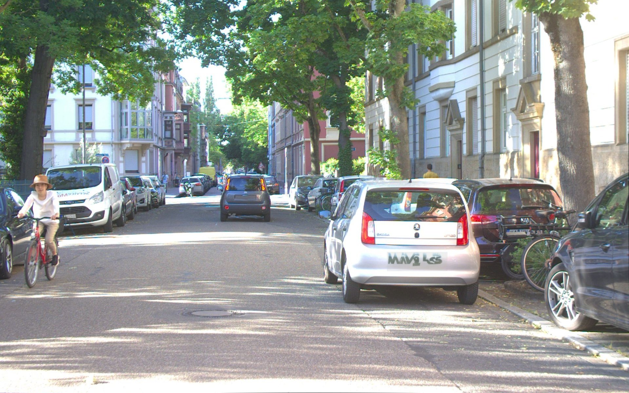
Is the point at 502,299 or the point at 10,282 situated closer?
the point at 502,299

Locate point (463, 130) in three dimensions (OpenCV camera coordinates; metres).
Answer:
(4.83, -1.96, 35.81)

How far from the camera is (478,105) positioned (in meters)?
34.0

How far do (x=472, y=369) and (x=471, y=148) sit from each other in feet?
90.2

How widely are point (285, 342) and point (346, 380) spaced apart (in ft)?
6.16

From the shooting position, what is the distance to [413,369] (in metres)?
8.91

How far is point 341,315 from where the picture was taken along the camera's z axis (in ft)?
40.3

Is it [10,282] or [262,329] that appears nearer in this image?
[262,329]

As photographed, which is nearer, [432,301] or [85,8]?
[432,301]

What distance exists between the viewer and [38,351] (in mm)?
9898

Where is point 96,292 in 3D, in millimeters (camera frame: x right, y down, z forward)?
(-2831, 1306, 14740)

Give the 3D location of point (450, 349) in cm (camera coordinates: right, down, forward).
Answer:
(124, 140, 1007)

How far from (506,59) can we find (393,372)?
22.4 meters

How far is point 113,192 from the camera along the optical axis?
31.2m

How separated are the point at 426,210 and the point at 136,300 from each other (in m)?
3.68

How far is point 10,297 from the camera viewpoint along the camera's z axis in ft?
47.9

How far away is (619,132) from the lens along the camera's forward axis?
21348 mm

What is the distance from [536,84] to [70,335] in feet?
58.8

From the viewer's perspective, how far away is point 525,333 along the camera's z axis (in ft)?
37.1

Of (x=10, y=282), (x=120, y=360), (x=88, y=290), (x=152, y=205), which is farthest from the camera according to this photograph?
(x=152, y=205)

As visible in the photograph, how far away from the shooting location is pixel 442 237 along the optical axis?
517 inches

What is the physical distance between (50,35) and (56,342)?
2622cm

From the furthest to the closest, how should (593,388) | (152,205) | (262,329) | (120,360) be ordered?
1. (152,205)
2. (262,329)
3. (120,360)
4. (593,388)
